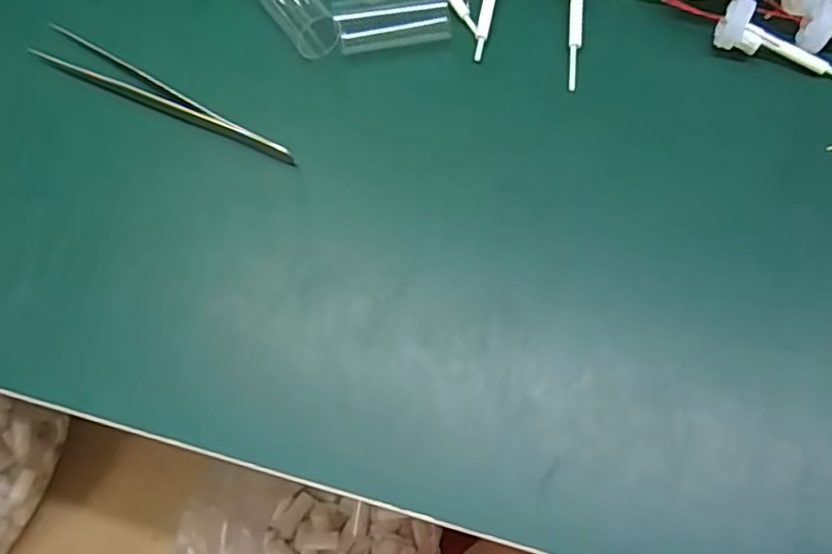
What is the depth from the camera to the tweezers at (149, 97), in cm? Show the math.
Edges: (64, 36), (285, 147)
Physical size across the view ~ 10.5 cm
Size in pixels = sqrt((285 - 64)**2 + (147 - 36)**2) = 247 px
Focal length ~ 650 px
Depth = focal length * physical size / size in pixels = 650 * 10.5 / 247 = 27.6 cm
